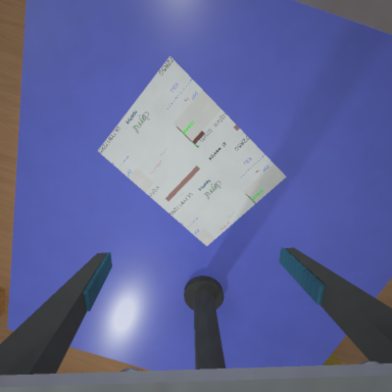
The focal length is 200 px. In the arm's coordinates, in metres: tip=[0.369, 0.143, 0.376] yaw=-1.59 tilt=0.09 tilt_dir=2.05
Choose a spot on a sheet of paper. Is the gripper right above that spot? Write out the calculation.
Sheet of paper: pixel (190, 155)
Where the gripper would land: (191, 166)
Gap right in the image ≈ -0.001 m
Gap up in the image ≈ 0.021 m
Image right, in the arm's axes = (cos(yaw), sin(yaw)) = (cos(-1.59), sin(-1.59)) = (-0.019, -1.000)
Image up, in the arm's axes = (-sin(yaw), cos(yaw)) = (1.000, -0.019)
Move = gap right · image right + gap up · image up = -0.001 · (-0.019, -1.000) + 0.021 · (1.000, -0.019) = (0.021, 0.001) m
Goal = tip + move = (0.369, 0.143) + (0.021, 0.001) = (0.390, 0.144) m
Length of the move = √(0.021² + 0.001²) = 0.021 m
Lined up (within 0.02 m)? 0.021 ≥ 0.02, so no
